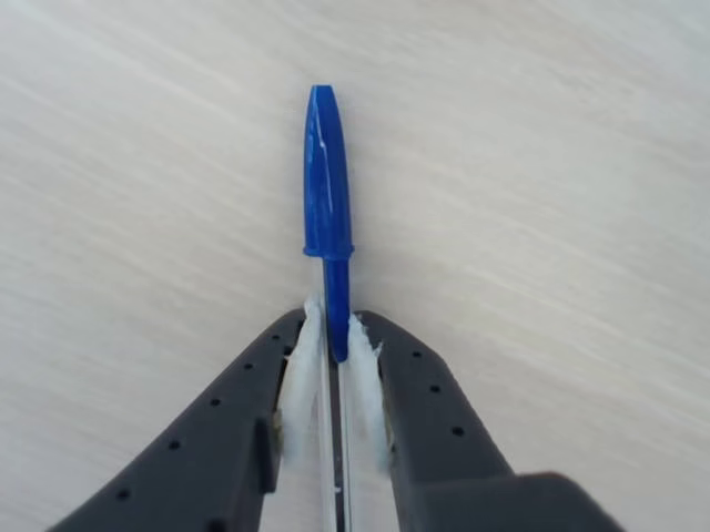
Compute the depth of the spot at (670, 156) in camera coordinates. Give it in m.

0.101 m, roughly.

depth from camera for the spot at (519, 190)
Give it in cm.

Roughly 10.6 cm from the viewpoint.

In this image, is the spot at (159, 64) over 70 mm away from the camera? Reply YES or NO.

YES

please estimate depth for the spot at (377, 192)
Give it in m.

Looks like 0.111 m.

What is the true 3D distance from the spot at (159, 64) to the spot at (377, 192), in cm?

I'd say 7.2 cm.

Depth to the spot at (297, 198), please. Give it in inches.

I'd say 4.5 in.

